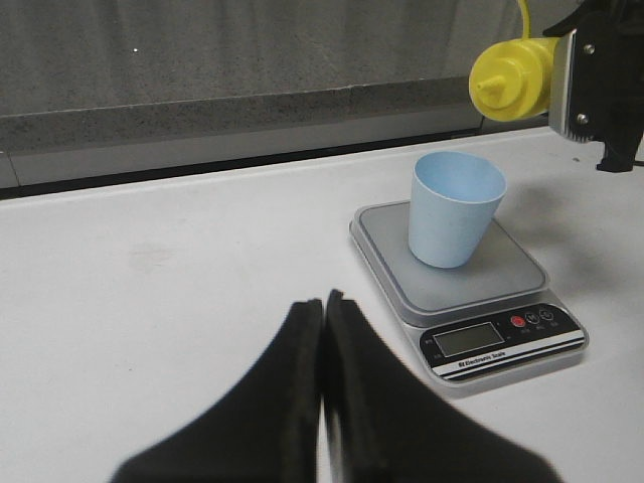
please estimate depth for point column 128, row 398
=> 362 mm
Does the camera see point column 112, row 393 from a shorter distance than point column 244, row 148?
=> yes
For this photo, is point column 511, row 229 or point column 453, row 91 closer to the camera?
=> point column 511, row 229
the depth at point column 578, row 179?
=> 639 mm
